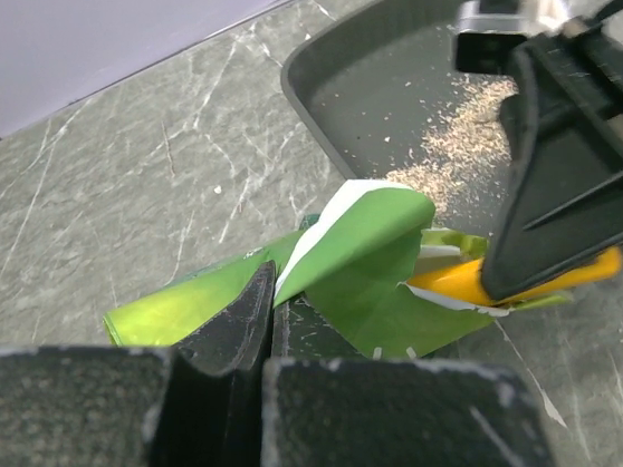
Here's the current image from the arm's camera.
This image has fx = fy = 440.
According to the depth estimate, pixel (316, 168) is 463 millimeters from the camera.
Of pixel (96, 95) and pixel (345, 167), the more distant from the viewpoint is pixel (96, 95).
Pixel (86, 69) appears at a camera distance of 629 millimeters.
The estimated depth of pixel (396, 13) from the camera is 494 millimeters.
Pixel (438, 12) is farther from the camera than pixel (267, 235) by 67 millimeters.
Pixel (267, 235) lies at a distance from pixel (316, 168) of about 90 millimeters.
